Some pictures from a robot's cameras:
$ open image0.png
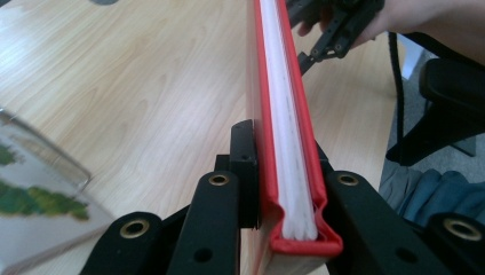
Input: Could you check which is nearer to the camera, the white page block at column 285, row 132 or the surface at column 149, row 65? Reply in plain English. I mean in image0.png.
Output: Depth-wise, of the white page block at column 285, row 132 and the surface at column 149, row 65, the nearer is the white page block at column 285, row 132.
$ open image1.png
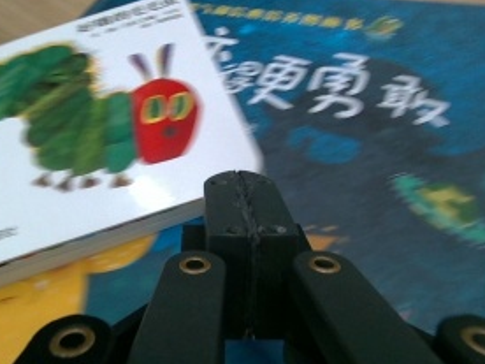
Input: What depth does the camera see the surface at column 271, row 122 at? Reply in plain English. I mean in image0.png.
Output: The surface at column 271, row 122 is at a depth of 3.0 inches.
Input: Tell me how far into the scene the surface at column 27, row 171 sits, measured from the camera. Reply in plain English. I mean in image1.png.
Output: From the lens, the surface at column 27, row 171 is about 5.3 inches away.
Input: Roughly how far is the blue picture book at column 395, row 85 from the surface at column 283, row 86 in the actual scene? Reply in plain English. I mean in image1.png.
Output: The 3D distance between the blue picture book at column 395, row 85 and the surface at column 283, row 86 comes to 1.7 inches.
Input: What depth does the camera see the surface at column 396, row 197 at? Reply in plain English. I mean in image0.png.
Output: The camera is separated from the surface at column 396, row 197 by 14.5 inches.
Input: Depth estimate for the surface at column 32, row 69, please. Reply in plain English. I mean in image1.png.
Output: The surface at column 32, row 69 appears at a camera distance of 6.6 inches.
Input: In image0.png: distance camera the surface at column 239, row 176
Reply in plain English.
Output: The image puts the surface at column 239, row 176 at a depth of 3.2 inches.
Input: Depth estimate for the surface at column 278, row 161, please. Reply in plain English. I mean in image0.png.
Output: The surface at column 278, row 161 is at a depth of 2.8 inches.
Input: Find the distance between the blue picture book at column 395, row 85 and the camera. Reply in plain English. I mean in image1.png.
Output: The camera sees the blue picture book at column 395, row 85 at a depth of 5.9 inches.
